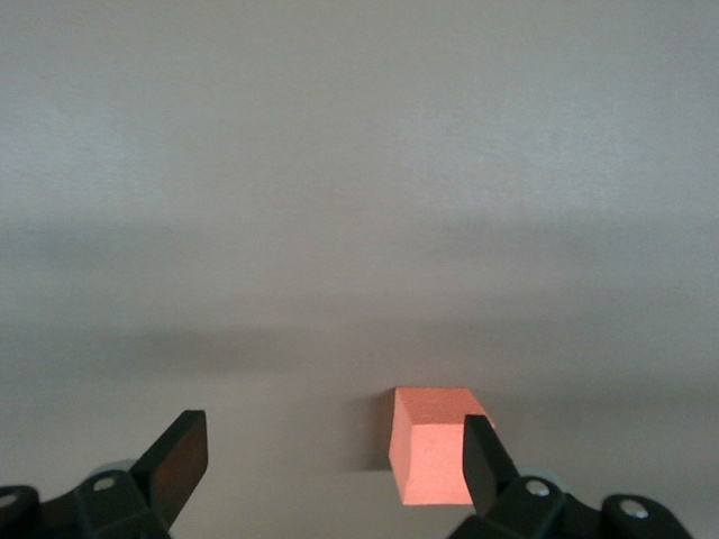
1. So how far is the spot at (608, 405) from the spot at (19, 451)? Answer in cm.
47.3
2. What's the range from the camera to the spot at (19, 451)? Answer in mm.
330
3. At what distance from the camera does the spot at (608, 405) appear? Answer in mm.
368
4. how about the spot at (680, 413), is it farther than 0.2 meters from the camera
Yep
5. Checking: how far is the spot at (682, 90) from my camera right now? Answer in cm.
32.5
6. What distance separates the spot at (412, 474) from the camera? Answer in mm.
297
